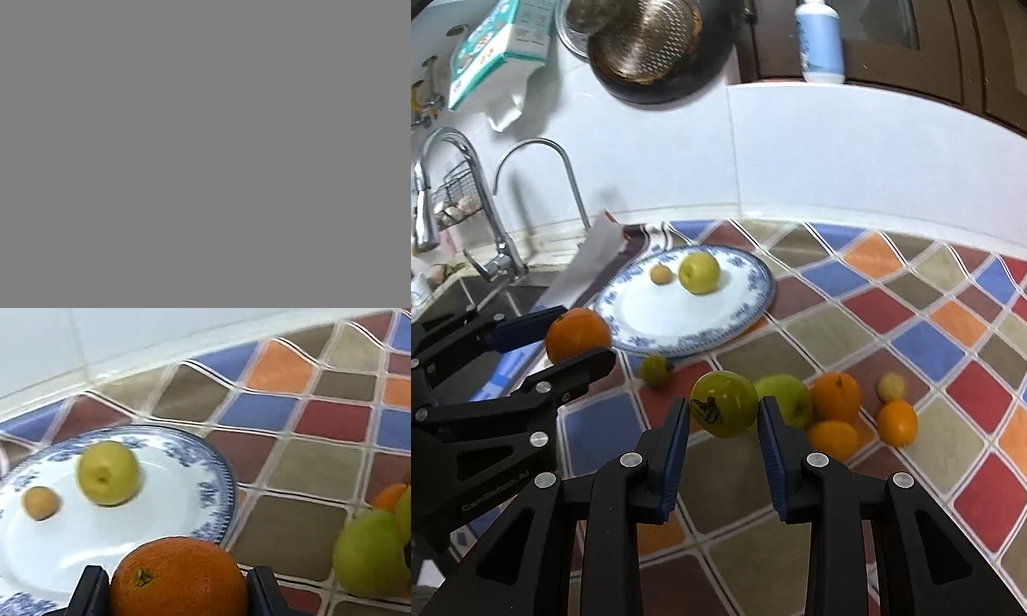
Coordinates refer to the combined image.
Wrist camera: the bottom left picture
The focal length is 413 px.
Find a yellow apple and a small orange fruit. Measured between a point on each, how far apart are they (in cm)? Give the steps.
Yellow apple: pixel (108, 472), depth ≈ 30.0 cm
Small orange fruit: pixel (41, 502), depth ≈ 31.6 cm
Difference in the image plane ≈ 6.2 cm
Depth difference = 31.6 - 30.0 = 1.6 cm
Distance = sqrt(difference in the image plane^2 + depth difference^2) = sqrt(6.2^2 + 1.6^2) = 6.4 cm
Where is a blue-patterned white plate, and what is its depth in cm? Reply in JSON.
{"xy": [209, 515], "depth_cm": 28.2}
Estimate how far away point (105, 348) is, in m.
0.418
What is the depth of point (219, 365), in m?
0.435
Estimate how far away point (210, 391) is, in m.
0.437
